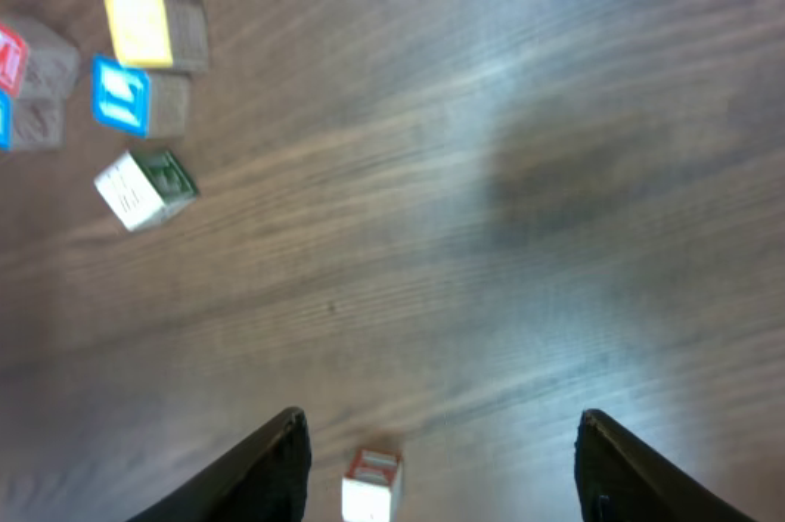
So is the yellow block left of the fingers, or right of them?

Easy: left.

Along the gripper's pointing direction, how far is the fingertip plane from the yellow block?

That'd be 6.8 inches.

My hand camera: how far up or down to the yellow block from my aim?

Nudge it 3.1 inches up.

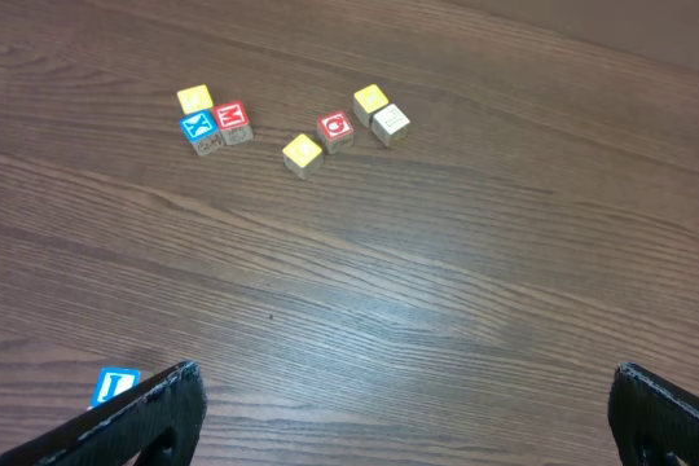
So is the yellow block located at 196,99 left of the fingers, or right of them?

Easy: left.

Along the gripper's pointing direction, how far is the fingertip plane from the pale block located at 391,123?

That'd be 15.5 inches.

My hand camera: how far up or down to the yellow block located at 196,99 from my aim?

Nudge it 0.6 inches up.

